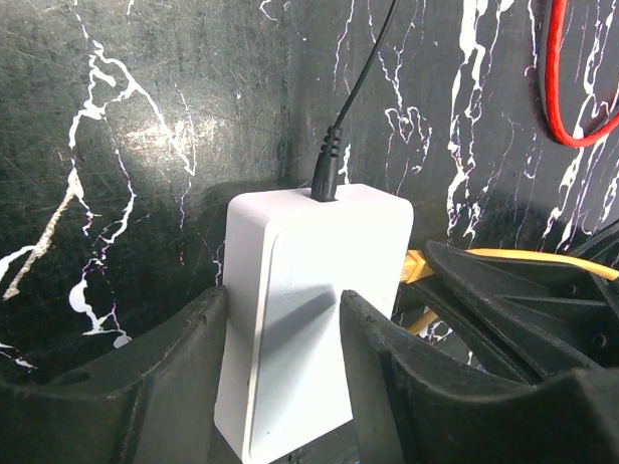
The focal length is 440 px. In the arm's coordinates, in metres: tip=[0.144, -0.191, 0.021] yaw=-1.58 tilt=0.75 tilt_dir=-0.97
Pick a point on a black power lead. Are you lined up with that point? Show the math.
Black power lead: pixel (323, 186)
Spot straight below the gripper: (280, 296)
Error right in the picture ≈ 0.016 m
Error up in the picture ≈ 0.036 m
Picture right, in the arm's axes = (cos(yaw), sin(yaw)) = (cos(-1.58), sin(-1.58)) = (-0.009, -1.000)
Picture up, in the arm's axes = (-sin(yaw), cos(yaw)) = (1.000, -0.009)
Move = error right × picture right + error up × picture up = 0.016 × (-0.009, -1.000) + 0.036 × (1.000, -0.009) = (0.036, -0.016) m
New position = tip + move = (0.144, -0.191) + (0.036, -0.016) = (0.180, -0.207) m
Length of the move = √(0.036² + (-0.016)²) = 0.039 m
Lined up (within 0.02 m)? 0.039 ≥ 0.02, so no
